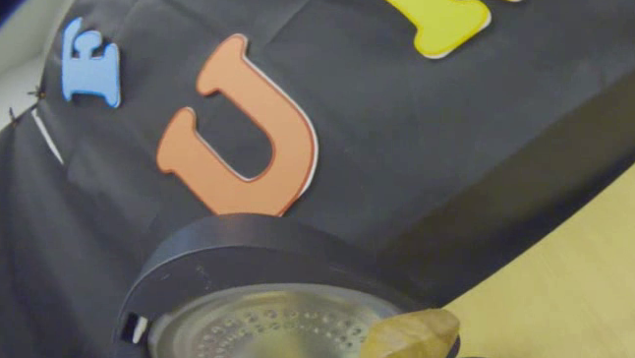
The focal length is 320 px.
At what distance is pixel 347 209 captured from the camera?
20.43 inches

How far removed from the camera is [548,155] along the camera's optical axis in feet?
1.276

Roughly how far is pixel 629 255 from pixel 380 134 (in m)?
0.402

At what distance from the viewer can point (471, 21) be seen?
13.61 inches

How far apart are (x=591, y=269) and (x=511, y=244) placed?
17.6cm

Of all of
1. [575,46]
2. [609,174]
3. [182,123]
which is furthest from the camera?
[182,123]

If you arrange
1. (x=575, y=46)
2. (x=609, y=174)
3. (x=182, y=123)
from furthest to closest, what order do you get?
(x=182, y=123) → (x=609, y=174) → (x=575, y=46)

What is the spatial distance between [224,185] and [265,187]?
3.27 inches

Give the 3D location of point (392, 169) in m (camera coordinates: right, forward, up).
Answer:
(0.110, 0.469, 0.018)

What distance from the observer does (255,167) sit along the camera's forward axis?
21.09 inches

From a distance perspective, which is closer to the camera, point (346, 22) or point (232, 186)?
point (346, 22)

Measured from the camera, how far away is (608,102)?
12.54 inches

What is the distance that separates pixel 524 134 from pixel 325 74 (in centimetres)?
29.2

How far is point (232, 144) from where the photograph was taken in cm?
53.1

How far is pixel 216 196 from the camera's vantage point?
0.582 meters

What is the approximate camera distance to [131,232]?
2.191 ft

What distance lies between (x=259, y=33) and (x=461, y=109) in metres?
0.318

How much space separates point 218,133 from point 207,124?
0.028 meters

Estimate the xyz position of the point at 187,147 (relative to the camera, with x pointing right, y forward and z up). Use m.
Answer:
(-0.239, 0.559, 0.078)

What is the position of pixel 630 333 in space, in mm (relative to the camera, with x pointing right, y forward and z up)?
(346, 189, -173)

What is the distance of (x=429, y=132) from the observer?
0.430m

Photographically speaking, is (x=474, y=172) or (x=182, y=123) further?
(x=182, y=123)
